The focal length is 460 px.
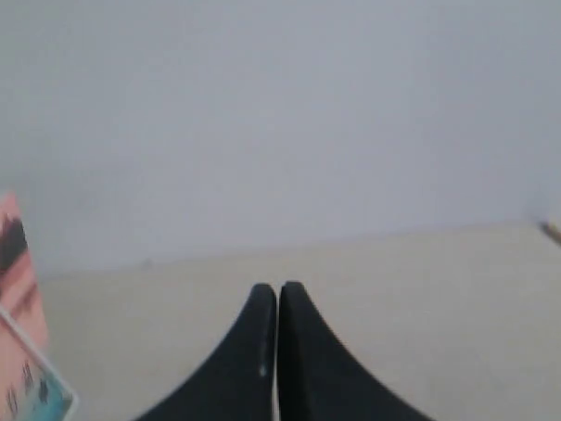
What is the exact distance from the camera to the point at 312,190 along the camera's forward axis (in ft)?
2.248

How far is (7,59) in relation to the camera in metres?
0.603

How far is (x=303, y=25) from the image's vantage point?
0.593 m

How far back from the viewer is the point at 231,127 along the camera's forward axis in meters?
0.646

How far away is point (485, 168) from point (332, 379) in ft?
2.217

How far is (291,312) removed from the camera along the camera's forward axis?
99mm

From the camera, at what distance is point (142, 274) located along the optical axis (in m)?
0.730

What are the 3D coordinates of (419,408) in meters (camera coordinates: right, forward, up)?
(0.124, 0.419, -0.177)

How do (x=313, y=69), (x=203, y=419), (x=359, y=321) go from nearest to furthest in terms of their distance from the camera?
(x=203, y=419)
(x=359, y=321)
(x=313, y=69)

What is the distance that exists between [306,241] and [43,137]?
41.1cm

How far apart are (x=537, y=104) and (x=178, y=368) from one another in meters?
0.585

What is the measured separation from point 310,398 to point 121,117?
63.1 cm

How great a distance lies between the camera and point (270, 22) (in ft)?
1.938

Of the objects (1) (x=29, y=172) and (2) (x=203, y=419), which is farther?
(1) (x=29, y=172)

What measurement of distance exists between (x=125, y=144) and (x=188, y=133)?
3.62 inches

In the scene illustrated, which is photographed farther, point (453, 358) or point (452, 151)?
point (452, 151)

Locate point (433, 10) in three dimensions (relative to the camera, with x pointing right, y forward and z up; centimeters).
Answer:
(19.8, 58.8, 25.9)

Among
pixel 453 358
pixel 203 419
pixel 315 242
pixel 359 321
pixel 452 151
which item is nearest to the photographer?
pixel 203 419

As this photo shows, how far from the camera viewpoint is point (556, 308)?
533mm

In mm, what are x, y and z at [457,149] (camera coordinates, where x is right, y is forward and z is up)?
(258, 665, 89)

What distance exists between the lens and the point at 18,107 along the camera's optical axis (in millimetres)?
629

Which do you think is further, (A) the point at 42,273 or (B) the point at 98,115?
(A) the point at 42,273

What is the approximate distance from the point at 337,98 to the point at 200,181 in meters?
0.232
